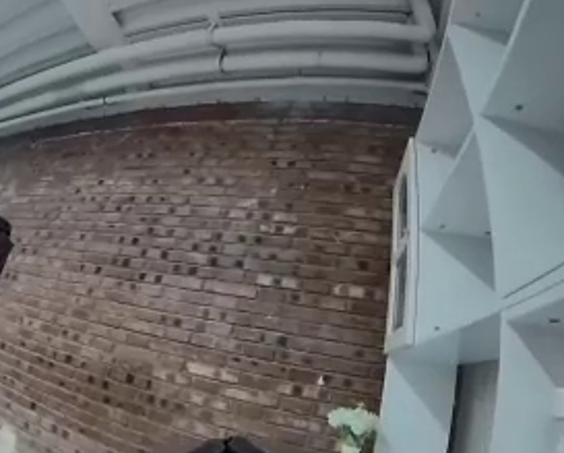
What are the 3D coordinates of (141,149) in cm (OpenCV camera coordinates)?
(-78.1, -45.7, 167.5)

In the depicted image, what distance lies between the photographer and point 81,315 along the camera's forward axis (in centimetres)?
124.9

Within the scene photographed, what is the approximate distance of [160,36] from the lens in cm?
172.3

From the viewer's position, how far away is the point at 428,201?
35.06 inches

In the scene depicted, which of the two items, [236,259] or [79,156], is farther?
[79,156]

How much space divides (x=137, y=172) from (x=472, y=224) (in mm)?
1541

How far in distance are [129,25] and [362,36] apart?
1360 mm

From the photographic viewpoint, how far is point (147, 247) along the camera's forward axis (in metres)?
1.38

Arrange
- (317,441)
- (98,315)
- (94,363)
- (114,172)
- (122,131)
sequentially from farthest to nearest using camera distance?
(122,131), (114,172), (98,315), (94,363), (317,441)

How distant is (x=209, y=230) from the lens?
4.540 ft

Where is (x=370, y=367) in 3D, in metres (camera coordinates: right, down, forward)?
(0.339, 0.503, 1.064)

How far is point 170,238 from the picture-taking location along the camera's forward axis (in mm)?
1385

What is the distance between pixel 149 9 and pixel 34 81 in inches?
32.71

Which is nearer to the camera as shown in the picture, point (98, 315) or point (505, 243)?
point (505, 243)

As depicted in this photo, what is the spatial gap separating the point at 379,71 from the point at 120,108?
5.015 ft

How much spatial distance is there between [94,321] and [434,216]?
1.41 metres

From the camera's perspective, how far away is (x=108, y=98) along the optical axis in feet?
5.67

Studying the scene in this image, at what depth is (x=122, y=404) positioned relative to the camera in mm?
1048

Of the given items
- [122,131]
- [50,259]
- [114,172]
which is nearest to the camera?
[50,259]

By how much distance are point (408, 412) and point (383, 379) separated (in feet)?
0.61

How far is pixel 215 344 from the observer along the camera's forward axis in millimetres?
1146

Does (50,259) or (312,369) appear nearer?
(312,369)

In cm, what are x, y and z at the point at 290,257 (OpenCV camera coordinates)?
(3.5, 12.6, 129.1)
